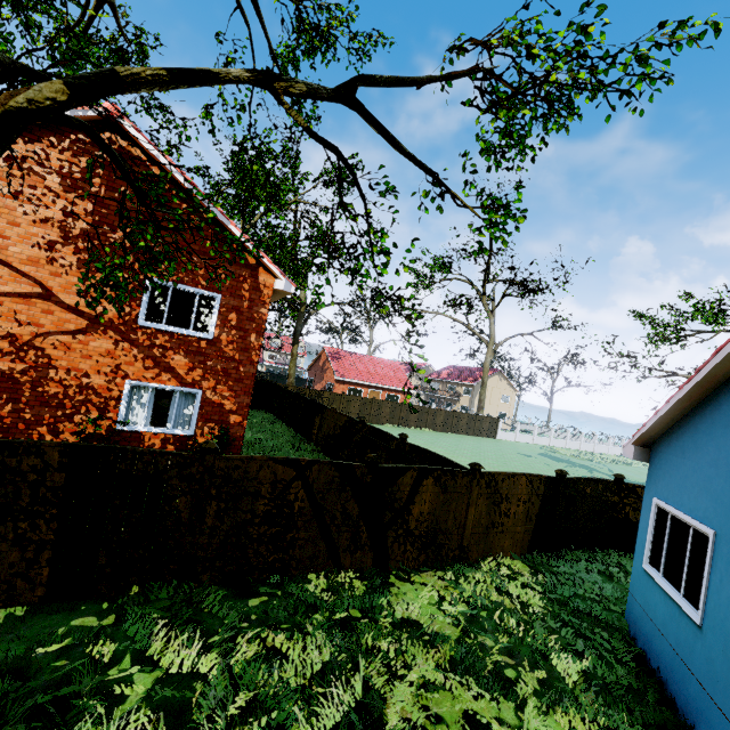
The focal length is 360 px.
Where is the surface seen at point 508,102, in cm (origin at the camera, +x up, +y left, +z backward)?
(419, -228, -581)

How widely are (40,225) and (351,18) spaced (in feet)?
31.3

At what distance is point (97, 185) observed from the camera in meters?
9.82

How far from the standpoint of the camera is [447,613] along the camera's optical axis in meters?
7.00

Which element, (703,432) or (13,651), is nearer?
(13,651)

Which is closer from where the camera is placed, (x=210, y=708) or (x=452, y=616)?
(x=210, y=708)

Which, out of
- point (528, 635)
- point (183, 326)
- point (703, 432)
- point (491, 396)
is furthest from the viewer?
point (491, 396)

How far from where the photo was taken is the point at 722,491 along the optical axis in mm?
5422

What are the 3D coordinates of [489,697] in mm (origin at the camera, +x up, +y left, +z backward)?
(-4672, -1755, -5129)

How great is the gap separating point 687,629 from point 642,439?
345cm

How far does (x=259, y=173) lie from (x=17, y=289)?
36.5 ft

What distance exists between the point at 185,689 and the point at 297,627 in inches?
72.0

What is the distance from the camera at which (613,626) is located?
25.0ft

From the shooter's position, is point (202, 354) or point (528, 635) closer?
point (528, 635)

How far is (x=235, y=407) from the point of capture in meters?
11.7

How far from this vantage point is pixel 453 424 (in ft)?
127

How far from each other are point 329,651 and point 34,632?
4002mm

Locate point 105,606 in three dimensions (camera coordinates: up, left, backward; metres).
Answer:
(-3.71, 3.99, -5.61)

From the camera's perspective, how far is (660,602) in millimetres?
6484

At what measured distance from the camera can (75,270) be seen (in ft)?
31.9

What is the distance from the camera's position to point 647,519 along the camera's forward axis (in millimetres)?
7461

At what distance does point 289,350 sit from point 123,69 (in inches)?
2802

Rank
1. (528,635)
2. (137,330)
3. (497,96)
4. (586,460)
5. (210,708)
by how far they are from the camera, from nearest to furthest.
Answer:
(210,708)
(497,96)
(528,635)
(137,330)
(586,460)
